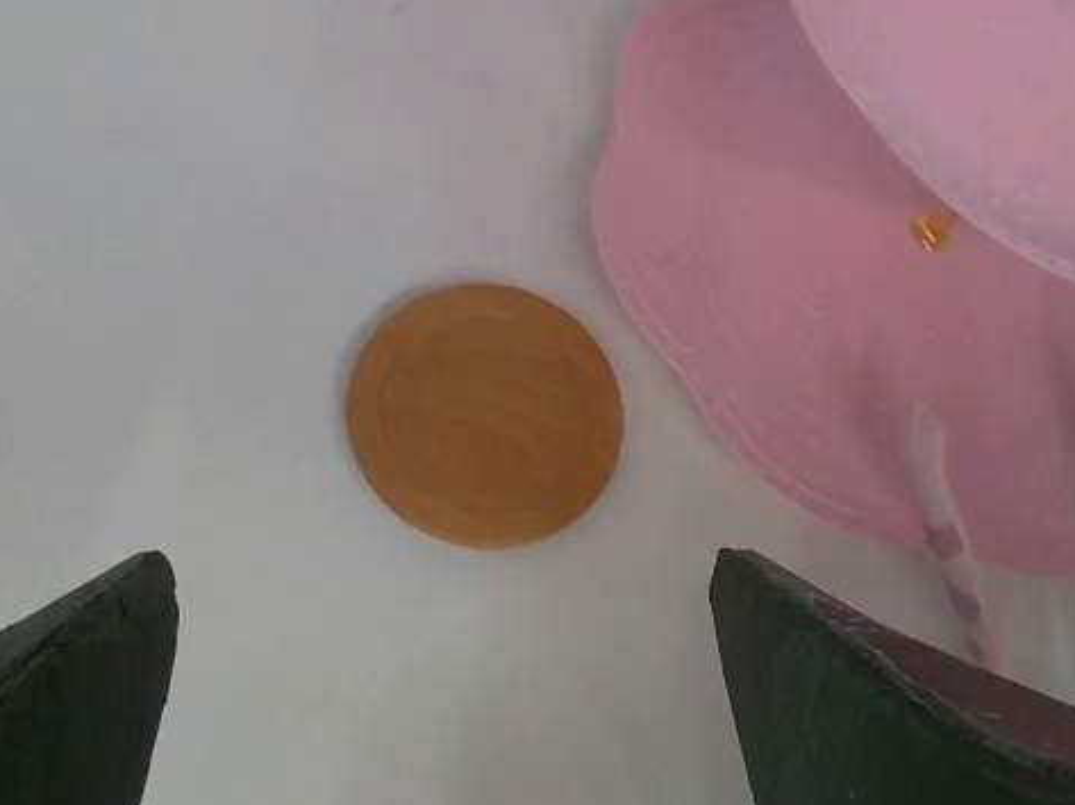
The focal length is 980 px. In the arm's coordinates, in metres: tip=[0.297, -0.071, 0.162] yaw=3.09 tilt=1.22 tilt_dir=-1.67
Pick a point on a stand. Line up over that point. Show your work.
Stand: pixel (942, 362)
Where the gripper would land: (391, 682)
Gap right in the picture ≈ 0.190 m
Gap up in the picture ≈ 0.110 m
Picture right, in the arm's axes = (cos(yaw), sin(yaw)) = (cos(3.09), sin(3.09)) = (-0.999, 0.052)
Picture up, in the arm's axes = (-sin(yaw), cos(yaw)) = (-0.052, -0.999)
Move = gap right × picture right + gap up × picture up = 0.190 × (-0.999, 0.052) + 0.110 × (-0.052, -0.999) = (-0.196, -0.100) m
Target = tip + move = (0.297, -0.071) + (-0.196, -0.100) = (0.101, -0.171) m
Distance to move = √((-0.196)² + (-0.100)²) = 0.220 m
Lined up before the move (within 0.02 m)? 0.220 ≥ 0.02, so no
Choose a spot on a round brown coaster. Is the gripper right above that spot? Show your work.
Round brown coaster: pixel (485, 412)
Where the gripper would land: (391, 682)
Gap right in the picture ≈ 0.029 m
Gap up in the picture ≈ 0.086 m
Picture right, in the arm's axes = (cos(yaw), sin(yaw)) = (cos(3.09), sin(3.09)) = (-0.999, 0.052)
Picture up, in the arm's axes = (-sin(yaw), cos(yaw)) = (-0.052, -0.999)
Move = gap right × picture right + gap up × picture up = 0.029 × (-0.999, 0.052) + 0.086 × (-0.052, -0.999) = (-0.033, -0.084) m
Target = tip + move = (0.297, -0.071) + (-0.033, -0.084) = (0.264, -0.155) m
Distance to move = √((-0.033)² + (-0.084)²) = 0.090 m
Lined up (within 0.02 m)? 0.090 ≥ 0.02, so no
